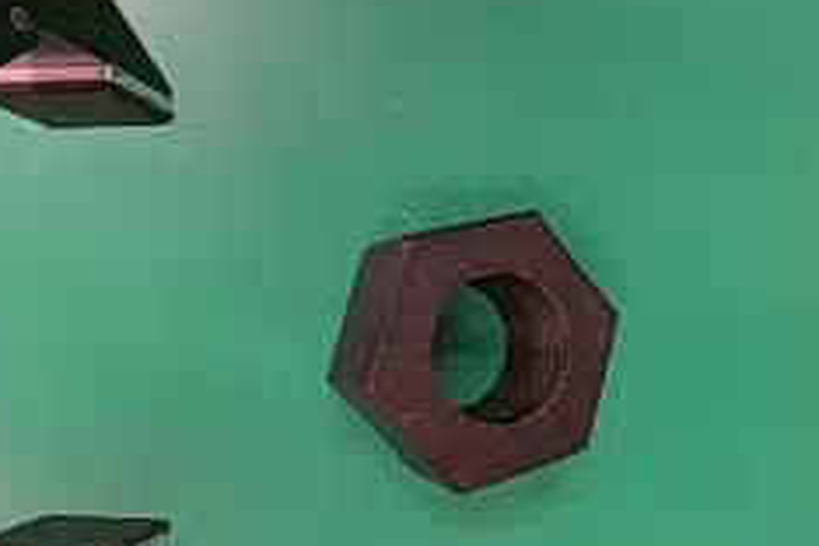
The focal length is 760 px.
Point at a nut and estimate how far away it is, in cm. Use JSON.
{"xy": [547, 246], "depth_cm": 26.0}
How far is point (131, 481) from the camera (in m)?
0.256
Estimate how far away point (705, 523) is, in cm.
35.2
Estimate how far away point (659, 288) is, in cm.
34.0
